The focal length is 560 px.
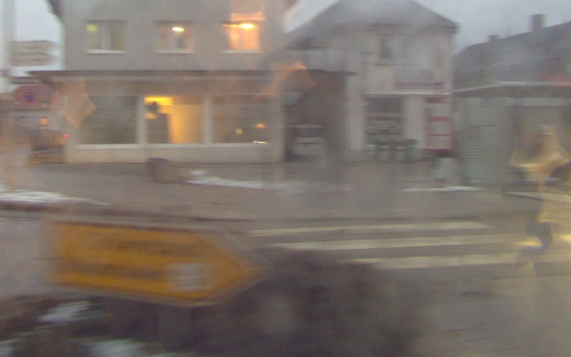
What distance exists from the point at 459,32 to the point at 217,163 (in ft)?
44.2

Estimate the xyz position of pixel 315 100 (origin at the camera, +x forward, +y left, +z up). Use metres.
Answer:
(30.69, -1.55, 4.01)

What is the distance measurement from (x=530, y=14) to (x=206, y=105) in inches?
940

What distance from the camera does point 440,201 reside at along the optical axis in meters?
11.1

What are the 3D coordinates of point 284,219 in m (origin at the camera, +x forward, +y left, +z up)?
(9.11, 0.04, -0.61)

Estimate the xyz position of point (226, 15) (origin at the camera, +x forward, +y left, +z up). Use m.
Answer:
(25.14, 2.67, 7.09)

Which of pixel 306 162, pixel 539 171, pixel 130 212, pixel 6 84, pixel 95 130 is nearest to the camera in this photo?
pixel 130 212

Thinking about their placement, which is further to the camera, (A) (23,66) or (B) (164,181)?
(B) (164,181)

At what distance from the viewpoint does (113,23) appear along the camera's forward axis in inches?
958

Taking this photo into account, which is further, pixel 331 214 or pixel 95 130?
pixel 95 130

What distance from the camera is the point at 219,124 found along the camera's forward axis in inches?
1004

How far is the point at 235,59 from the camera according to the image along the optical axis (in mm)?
25266

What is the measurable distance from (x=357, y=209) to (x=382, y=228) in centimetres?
139

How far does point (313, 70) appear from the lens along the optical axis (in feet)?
84.3

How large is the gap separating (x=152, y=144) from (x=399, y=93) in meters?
12.4

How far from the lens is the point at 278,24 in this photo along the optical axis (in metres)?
25.6

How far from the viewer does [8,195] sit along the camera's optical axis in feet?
33.0

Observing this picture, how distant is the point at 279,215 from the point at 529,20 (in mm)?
34163

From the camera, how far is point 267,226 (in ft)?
27.8

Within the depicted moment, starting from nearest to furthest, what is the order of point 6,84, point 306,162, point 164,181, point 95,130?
point 6,84, point 164,181, point 95,130, point 306,162

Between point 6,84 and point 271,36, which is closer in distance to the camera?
point 6,84

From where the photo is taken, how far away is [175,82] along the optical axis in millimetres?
24819

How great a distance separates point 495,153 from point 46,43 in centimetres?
1048
